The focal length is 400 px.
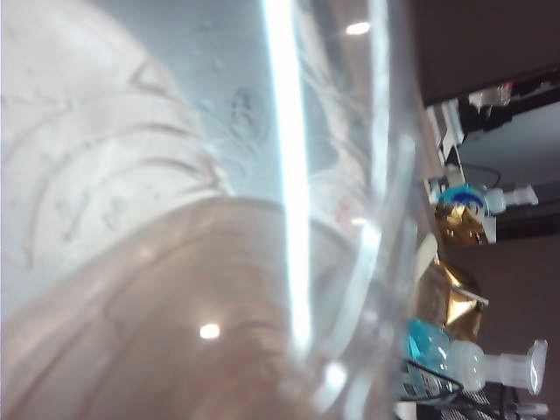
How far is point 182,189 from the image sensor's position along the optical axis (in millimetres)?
243

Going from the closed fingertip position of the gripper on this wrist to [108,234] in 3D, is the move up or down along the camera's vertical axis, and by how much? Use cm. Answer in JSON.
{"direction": "up", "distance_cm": 2.3}

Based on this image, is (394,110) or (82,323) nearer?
(82,323)

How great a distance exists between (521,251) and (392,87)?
0.273m

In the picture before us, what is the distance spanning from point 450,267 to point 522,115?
122.9cm

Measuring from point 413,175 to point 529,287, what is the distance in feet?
0.713

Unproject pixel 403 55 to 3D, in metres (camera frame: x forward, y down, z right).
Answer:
(0.505, -0.193, 0.150)

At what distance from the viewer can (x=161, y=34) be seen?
0.782ft

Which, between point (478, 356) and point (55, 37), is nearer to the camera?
point (55, 37)

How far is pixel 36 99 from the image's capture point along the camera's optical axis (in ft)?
0.620

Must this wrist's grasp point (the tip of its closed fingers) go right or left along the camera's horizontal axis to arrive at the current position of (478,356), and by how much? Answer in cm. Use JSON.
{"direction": "right", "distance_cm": 18.0}

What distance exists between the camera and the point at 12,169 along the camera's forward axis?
0.179 metres

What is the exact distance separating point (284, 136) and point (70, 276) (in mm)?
186

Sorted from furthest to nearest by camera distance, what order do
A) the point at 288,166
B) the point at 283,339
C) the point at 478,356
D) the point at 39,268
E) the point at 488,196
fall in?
the point at 488,196 > the point at 478,356 > the point at 288,166 > the point at 283,339 > the point at 39,268

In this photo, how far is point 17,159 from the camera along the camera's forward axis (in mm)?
181

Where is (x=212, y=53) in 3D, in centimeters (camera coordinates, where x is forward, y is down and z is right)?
(26.8, -10.4, -4.9)

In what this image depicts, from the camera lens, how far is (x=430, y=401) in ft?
1.215

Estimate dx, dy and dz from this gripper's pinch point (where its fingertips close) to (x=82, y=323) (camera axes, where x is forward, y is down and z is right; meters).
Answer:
(0.100, 0.019, -0.090)

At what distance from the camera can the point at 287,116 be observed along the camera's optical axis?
0.327m

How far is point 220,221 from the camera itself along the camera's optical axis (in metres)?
0.258

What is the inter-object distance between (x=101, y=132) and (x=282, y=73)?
166 mm

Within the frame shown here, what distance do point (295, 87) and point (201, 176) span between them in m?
0.138

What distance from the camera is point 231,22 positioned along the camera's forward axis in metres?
0.289

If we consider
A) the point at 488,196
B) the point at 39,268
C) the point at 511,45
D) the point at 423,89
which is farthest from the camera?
the point at 488,196

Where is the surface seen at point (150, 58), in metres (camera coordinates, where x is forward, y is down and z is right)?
(0.233, -0.088, -0.079)

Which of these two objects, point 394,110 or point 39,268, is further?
point 394,110

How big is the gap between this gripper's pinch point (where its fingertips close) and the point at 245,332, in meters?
0.163
